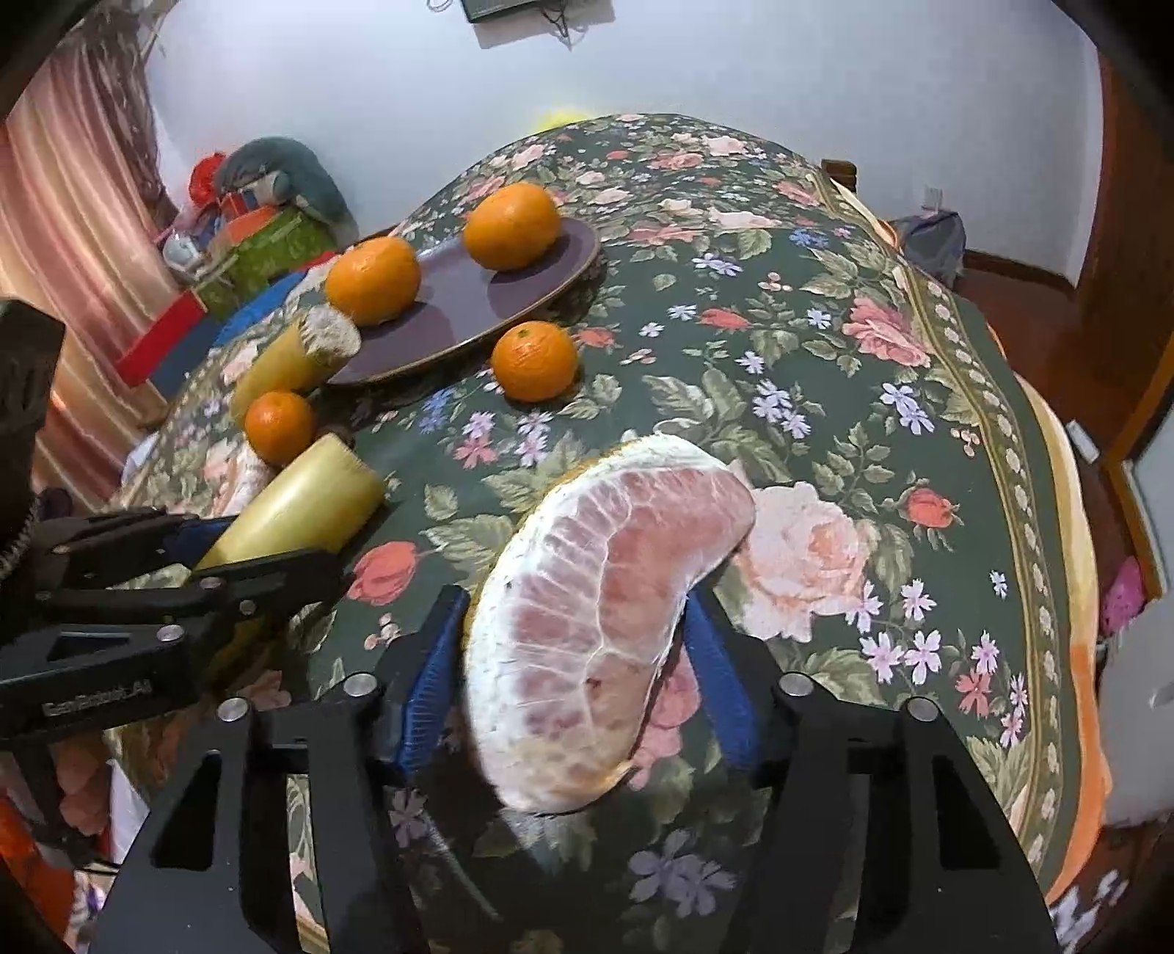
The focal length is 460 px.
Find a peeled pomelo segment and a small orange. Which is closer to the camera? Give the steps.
Peeled pomelo segment: at (572, 624), depth ≈ 10.0 cm
Small orange: at (536, 359), depth ≈ 16.3 cm
Compare the depths: 10.0 < 16.3
Answer: peeled pomelo segment
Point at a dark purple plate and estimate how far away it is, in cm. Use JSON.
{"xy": [467, 303], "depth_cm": 25.9}
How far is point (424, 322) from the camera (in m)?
0.26
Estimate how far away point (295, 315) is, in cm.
33.6
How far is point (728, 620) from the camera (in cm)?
9.8
